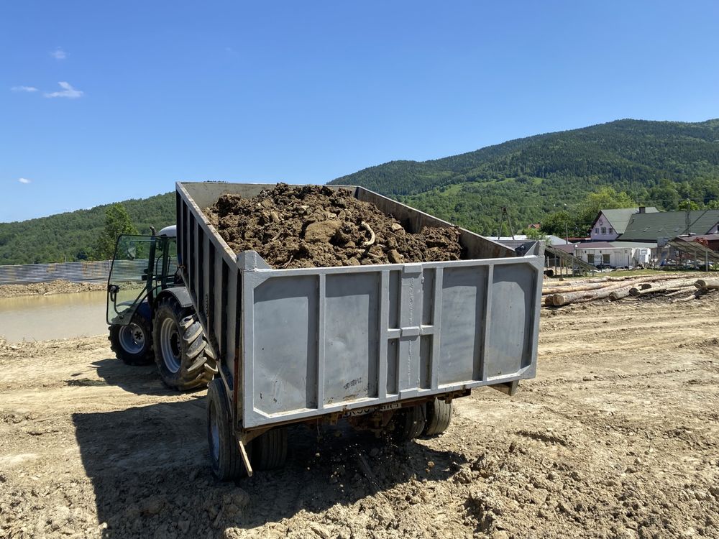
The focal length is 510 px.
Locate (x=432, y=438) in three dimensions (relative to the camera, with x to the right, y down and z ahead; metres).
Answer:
(0.73, 1.69, 5.11)

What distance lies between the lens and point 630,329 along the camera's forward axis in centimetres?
1079

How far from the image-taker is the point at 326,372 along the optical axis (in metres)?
3.55

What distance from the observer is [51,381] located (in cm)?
786

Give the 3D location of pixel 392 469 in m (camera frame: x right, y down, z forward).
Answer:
(0.28, 1.71, 4.37)

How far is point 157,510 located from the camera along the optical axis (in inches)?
150

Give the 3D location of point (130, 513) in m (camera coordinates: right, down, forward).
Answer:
(-1.68, 1.80, 3.77)

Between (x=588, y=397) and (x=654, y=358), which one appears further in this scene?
(x=654, y=358)

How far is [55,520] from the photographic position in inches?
148

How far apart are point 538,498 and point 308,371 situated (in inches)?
80.8

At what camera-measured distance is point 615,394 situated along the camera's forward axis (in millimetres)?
6594

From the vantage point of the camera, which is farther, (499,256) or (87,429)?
(87,429)

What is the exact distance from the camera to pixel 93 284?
28.0 m

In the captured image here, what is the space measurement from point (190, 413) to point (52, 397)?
225 cm

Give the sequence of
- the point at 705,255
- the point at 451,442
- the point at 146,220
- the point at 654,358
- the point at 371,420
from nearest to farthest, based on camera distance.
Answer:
the point at 371,420
the point at 451,442
the point at 654,358
the point at 705,255
the point at 146,220

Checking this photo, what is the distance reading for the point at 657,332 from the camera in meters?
10.5

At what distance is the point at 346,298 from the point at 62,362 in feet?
25.9

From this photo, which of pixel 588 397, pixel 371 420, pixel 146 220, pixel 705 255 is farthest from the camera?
pixel 146 220

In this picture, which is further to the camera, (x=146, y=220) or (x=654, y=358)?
(x=146, y=220)

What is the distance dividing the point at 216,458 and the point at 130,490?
2.35 ft

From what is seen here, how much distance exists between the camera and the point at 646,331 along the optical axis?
34.7 feet

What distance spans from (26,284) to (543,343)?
27.3 metres

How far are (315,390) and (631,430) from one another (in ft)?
12.0
